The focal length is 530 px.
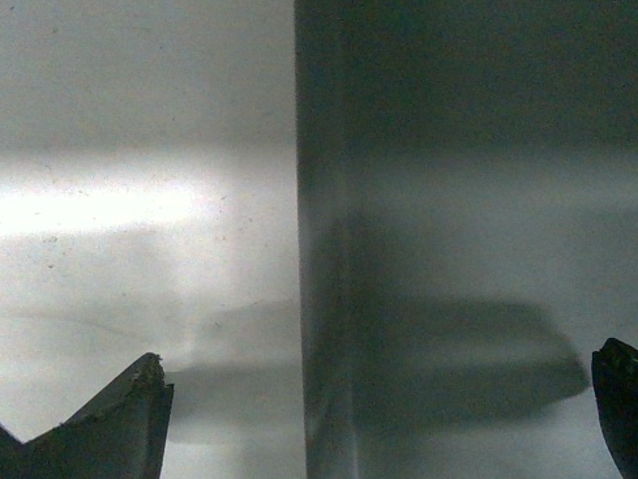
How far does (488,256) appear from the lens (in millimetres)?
111

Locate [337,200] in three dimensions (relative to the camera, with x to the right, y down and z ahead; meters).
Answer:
(0.004, -0.009, 0.117)

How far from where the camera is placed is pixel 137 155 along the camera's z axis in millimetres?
109

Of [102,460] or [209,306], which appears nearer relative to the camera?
[102,460]

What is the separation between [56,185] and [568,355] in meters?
0.113

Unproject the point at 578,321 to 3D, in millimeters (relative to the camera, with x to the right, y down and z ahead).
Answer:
(56, 18, 112)

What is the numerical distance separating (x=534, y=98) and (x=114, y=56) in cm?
8.9

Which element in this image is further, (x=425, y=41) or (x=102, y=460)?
(x=425, y=41)

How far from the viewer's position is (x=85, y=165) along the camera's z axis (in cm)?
10.9

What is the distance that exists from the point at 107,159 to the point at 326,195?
4.6 centimetres

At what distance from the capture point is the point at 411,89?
0.112m

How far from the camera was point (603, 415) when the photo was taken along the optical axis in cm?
9.8

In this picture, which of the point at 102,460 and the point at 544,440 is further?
the point at 544,440

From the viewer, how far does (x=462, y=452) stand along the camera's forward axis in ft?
0.356

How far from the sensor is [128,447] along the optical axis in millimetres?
85

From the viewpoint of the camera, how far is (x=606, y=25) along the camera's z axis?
116 mm

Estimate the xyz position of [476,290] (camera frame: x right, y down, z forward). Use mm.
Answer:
(33, 11, 110)

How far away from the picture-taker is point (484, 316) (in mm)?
110

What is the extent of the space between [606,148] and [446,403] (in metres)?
0.065

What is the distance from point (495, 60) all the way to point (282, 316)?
7.2cm
